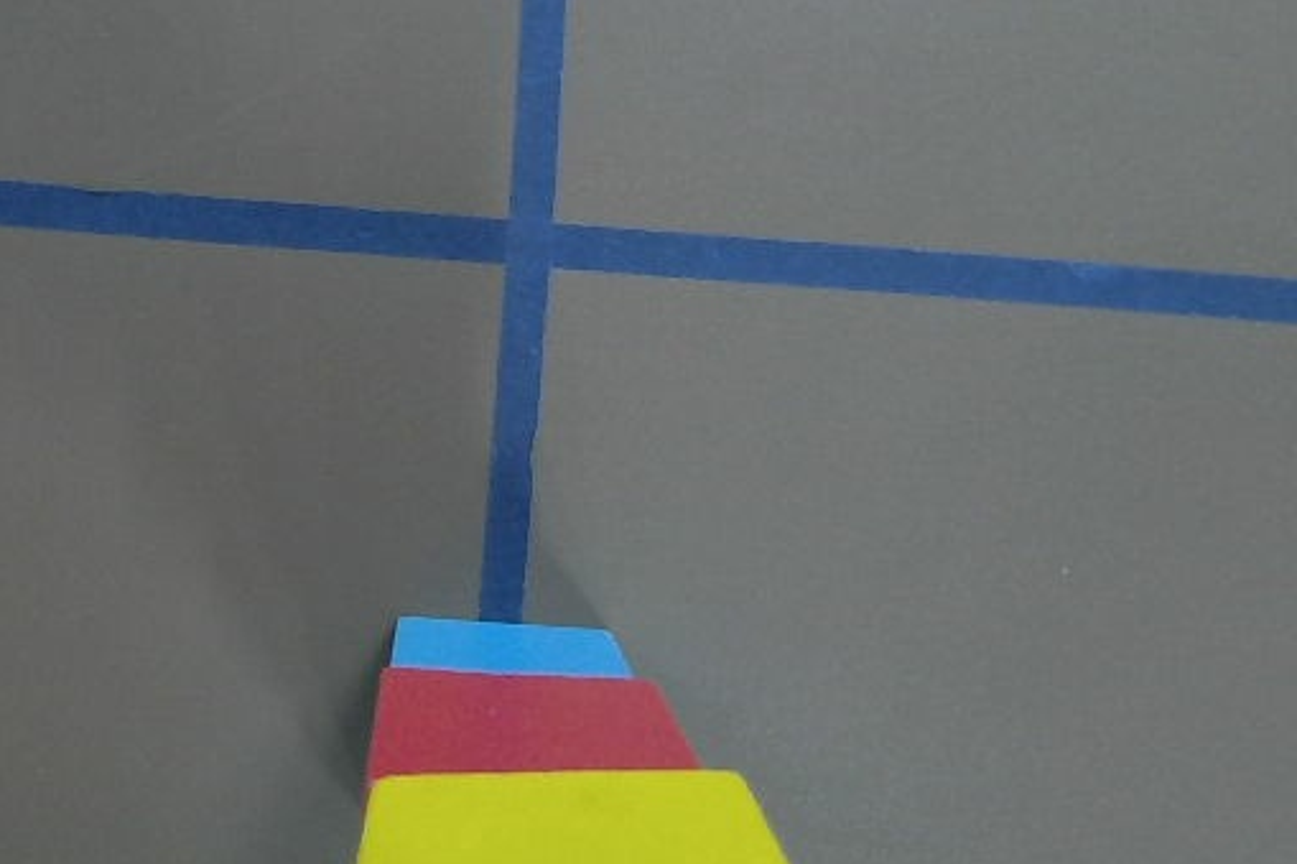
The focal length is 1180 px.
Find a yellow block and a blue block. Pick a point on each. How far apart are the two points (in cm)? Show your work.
Yellow block: at (467, 852), depth ~ 14.5 cm
Blue block: at (490, 648), depth ~ 24.9 cm
Gap in the image plane ~ 0.5 cm
Depth gap = 24.9 - 14.5 = 10.4 cm
Distance = sqrt(gap in the image plane**2 + depth gap**2) = sqrt(0.5**2 + 10.4**2) = 10.4 cm
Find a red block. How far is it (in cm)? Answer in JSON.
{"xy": [439, 720], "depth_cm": 19.7}
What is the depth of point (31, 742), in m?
0.265
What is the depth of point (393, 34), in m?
0.262
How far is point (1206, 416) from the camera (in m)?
0.268
